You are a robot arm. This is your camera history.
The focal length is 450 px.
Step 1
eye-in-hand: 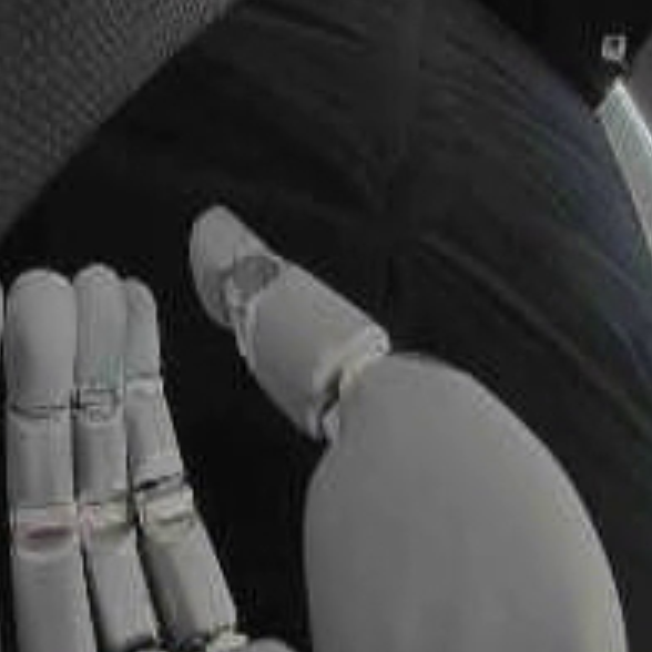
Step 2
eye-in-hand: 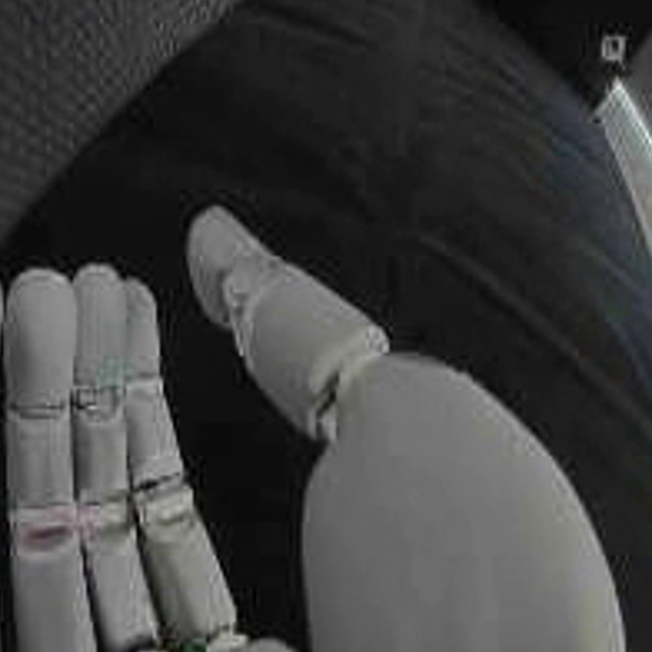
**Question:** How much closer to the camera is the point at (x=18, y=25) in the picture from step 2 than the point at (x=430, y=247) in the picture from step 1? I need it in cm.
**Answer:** 80.6 cm

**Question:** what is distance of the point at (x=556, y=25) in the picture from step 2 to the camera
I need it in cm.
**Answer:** 213.5 cm

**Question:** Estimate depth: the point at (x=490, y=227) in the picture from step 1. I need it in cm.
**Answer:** 112.5 cm

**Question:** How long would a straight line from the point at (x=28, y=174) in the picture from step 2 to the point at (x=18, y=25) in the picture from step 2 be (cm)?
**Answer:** 8.1 cm

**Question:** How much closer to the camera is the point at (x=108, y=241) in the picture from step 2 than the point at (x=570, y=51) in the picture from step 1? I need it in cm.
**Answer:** 153.5 cm

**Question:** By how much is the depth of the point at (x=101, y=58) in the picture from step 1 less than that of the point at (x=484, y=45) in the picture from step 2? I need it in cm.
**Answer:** 154.2 cm

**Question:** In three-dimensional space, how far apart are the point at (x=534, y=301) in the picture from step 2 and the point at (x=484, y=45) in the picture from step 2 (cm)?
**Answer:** 119.0 cm

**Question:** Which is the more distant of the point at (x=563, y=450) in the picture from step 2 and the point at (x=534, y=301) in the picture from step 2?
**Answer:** the point at (x=534, y=301) in the picture from step 2

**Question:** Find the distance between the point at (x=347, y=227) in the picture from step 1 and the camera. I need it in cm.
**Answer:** 88.4 cm

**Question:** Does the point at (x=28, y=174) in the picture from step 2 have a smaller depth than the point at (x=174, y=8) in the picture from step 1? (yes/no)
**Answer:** yes

